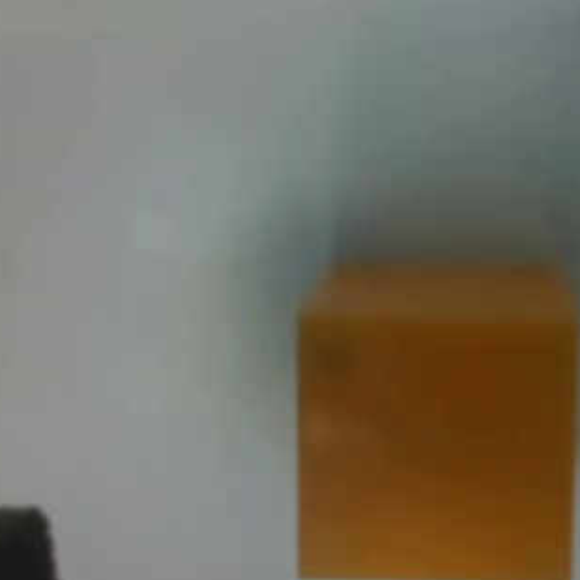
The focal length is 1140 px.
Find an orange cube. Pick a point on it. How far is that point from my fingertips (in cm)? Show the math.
Where the fingertips would meet: at (448, 549), depth: about 12.0 cm
Orange cube: at (438, 421), depth: about 15.8 cm
Forward = object depth - fingertip depth = 15.8 - 12.0 = 3.8 cm
Right of the fingertips: about -0.1 cm
Down from the fingertips: about -0.8 cm
Distance = sqrt(forward^2 + right^2 + down^2) = sqrt(3.8^2 + (-0.1)^2 + (-0.8)^2) = 3.9 cm
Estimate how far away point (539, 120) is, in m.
0.192
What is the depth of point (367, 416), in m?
0.158
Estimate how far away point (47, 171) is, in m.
0.195
